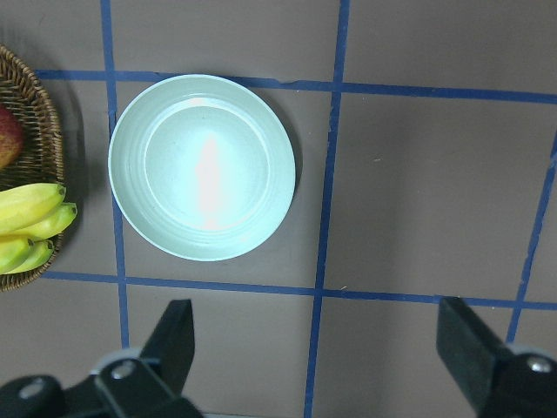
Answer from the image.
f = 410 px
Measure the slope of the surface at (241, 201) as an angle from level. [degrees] Approx. 2°
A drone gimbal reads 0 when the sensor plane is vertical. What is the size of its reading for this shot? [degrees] Approx. 73°
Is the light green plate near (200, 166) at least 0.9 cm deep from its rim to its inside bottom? Yes
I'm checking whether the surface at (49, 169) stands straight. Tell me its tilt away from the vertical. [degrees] Approx. 60°
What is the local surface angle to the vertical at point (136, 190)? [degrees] Approx. 60°
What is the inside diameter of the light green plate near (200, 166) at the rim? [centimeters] Approx. 18.9 cm
